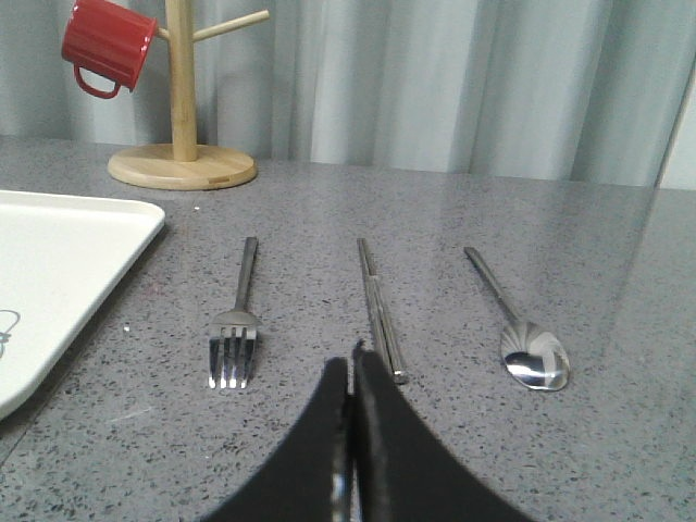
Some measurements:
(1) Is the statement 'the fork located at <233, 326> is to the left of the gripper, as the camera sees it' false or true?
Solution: True
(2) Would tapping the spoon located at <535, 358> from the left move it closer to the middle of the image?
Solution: No
